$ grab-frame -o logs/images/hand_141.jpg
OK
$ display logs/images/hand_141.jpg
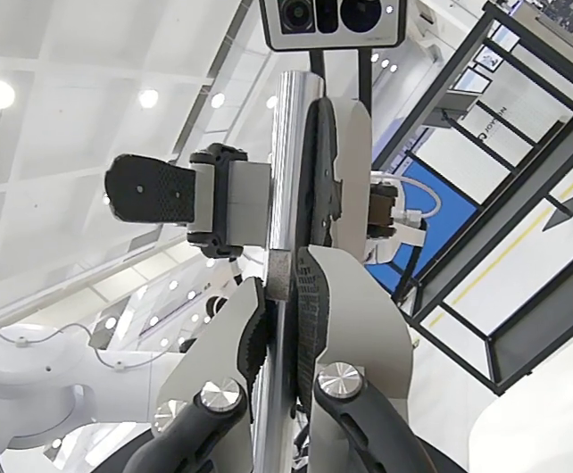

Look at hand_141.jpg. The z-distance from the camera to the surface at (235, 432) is 8 cm.
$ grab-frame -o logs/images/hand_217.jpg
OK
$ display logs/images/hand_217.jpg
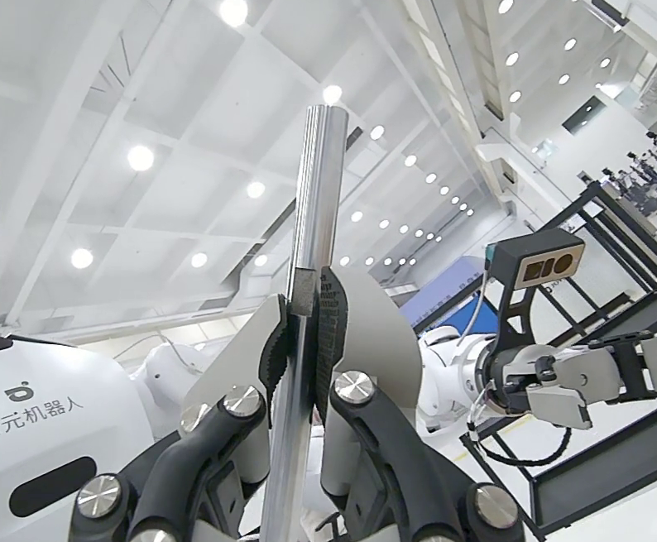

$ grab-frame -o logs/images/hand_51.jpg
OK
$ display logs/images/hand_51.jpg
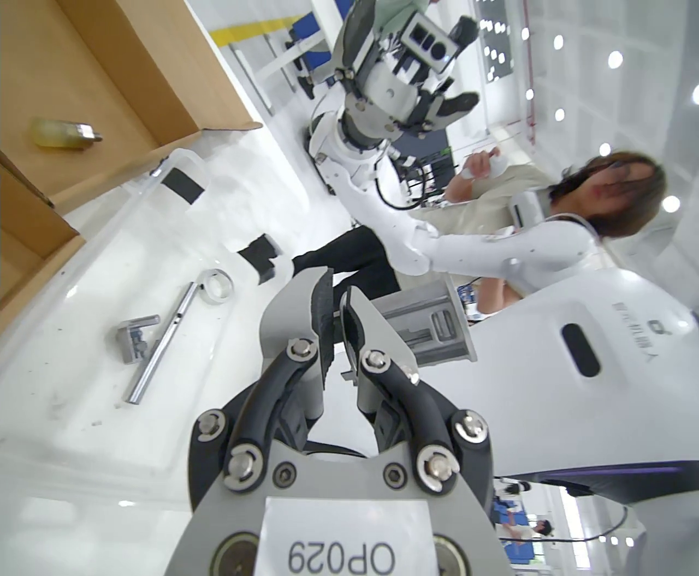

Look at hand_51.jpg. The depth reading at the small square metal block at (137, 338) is 26 cm.
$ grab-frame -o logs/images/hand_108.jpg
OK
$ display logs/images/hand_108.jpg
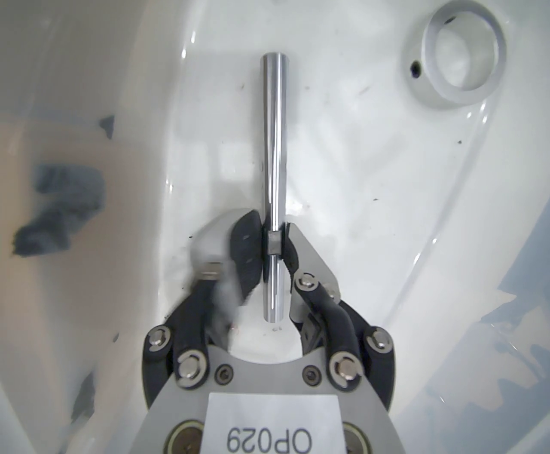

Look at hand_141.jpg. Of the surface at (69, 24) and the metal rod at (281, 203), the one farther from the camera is the surface at (69, 24).
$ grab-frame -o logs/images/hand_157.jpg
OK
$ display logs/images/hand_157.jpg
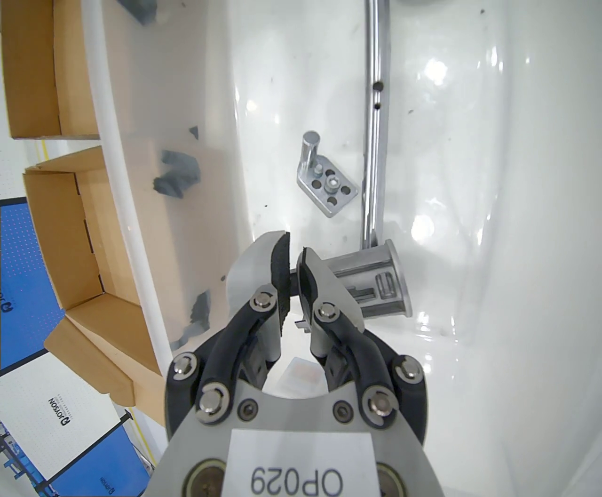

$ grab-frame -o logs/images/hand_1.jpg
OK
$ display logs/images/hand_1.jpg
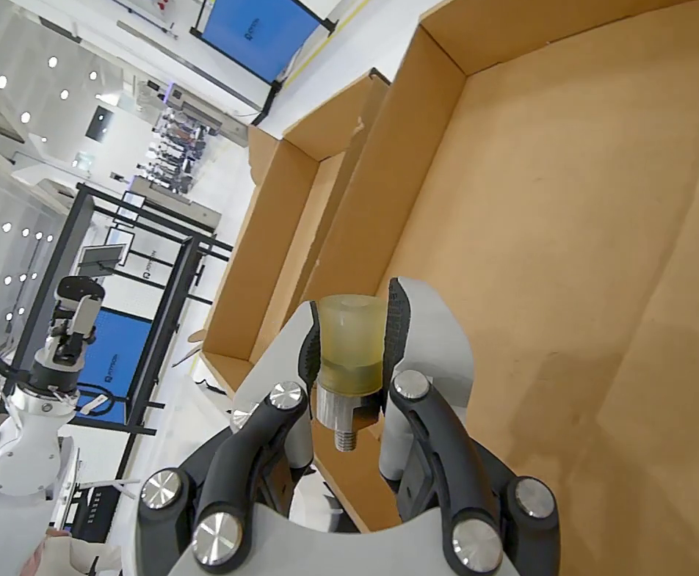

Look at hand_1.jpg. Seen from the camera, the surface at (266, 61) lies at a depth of 354 cm.
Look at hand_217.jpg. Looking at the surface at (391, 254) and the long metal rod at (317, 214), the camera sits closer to the long metal rod at (317, 214).
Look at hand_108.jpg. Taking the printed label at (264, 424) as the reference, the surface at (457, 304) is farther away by 10 cm.
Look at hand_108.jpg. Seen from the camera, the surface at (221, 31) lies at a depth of 9 cm.
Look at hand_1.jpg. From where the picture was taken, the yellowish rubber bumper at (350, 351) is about 11 cm away.
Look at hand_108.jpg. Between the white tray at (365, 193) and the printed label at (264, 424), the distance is 11 cm.
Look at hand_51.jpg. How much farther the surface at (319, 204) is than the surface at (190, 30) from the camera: 200 cm.
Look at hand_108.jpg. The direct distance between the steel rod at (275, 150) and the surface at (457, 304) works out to 18 cm.
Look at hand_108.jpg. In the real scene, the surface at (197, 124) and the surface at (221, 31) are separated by 4 cm, point to point.
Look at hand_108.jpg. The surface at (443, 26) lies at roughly 8 cm from the camera.
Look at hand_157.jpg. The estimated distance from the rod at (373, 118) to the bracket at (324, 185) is 5 cm.
